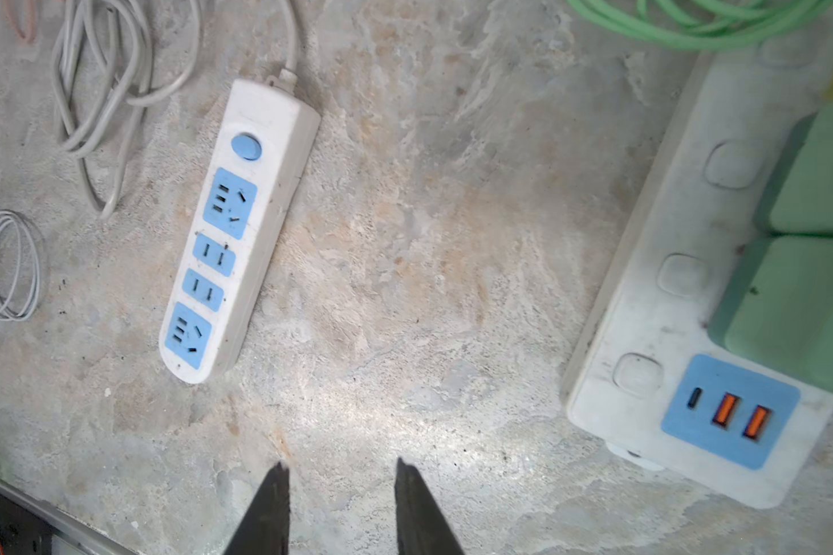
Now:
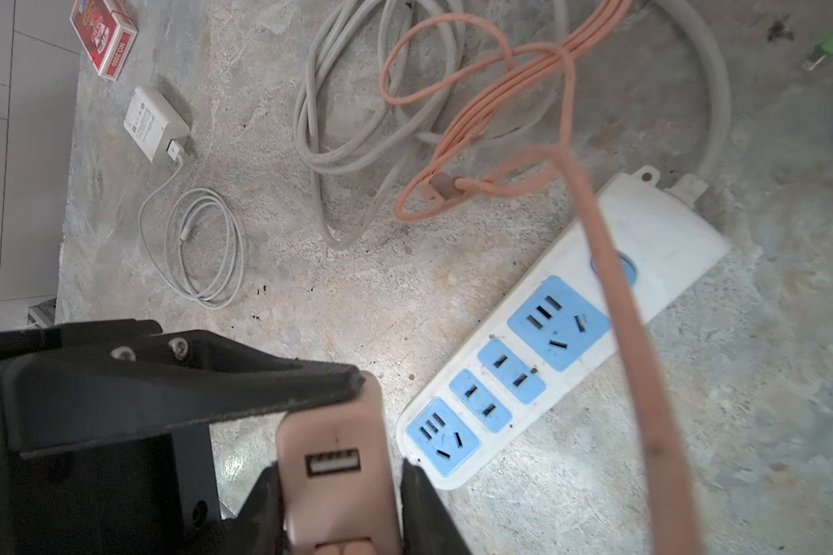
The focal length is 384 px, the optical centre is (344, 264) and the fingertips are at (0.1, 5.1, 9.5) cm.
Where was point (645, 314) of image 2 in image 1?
[271, 170]
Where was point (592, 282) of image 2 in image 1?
[238, 161]
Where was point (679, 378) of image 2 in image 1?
[332, 223]
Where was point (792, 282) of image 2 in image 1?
[365, 126]
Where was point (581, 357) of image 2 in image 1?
[248, 221]
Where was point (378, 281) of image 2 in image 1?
[142, 236]
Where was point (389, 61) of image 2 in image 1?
[106, 54]
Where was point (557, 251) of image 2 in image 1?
[217, 149]
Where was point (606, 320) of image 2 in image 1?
[253, 186]
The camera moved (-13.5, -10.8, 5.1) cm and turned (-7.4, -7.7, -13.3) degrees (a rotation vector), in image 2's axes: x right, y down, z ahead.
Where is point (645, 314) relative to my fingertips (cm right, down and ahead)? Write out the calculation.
Same point in image 1: (271, 170)
Lens distortion: small
Without the rotation = (271, 170) rotated by (7.4, 7.7, 13.3) degrees = (351, 108)
Parallax in x = 351 - 645 = -294 px
Pixels from centre = 351 - 344 = 7 px
Depth = (focal length · move right - pixels from centre · move ahead) / parallax = (384 · (-13.5) - 7 · 5.1) / (-294) = (-5184 - 35.7) / (-294) = -5219.7 / (-294) = 17.8 cm
Right of the camera = (x - centre x) · depth / focal length = (645 - 344) · 17.8 / 384 = 14.0 cm
Down from the camera = (y - centre y) · depth / focal length = (314 - 264) · 17.8 / 384 = 2.3 cm
From the fingertips = (right, down, depth) - fingertips = (14.0, 2.3, 17.8) - (0.1, 5.1, 9.5) = (13.9, -2.8, 8.3) cm
Would closing now pinch that exact spot? no
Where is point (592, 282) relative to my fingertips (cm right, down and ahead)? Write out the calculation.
Same point in image 1: (238, 161)
Lens distortion: small
Without the rotation = (238, 161) rotated by (7.4, 7.7, 13.3) degrees = (320, 93)
Parallax in x = 320 - 592 = -272 px
Pixels from centre = 320 - 344 = -24 px
Depth = (focal length · move right - pixels from centre · move ahead) / parallax = (384 · (-13.5) - (-24) · 5.1) / (-272) = (-5184 - (-122.4)) / (-272) = -5061.6 / (-272) = 18.6 cm
Right of the camera = (x - centre x) · depth / focal length = (592 - 344) · 18.6 / 384 = 12.0 cm
Down from the camera = (y - centre y) · depth / focal length = (282 - 264) · 18.6 / 384 = 0.9 cm
From the fingertips = (right, down, depth) - fingertips = (12.0, 0.9, 18.6) - (0.1, 5.1, 9.5) = (11.9, -4.2, 9.1) cm
Would closing now pinch that exact spot? no
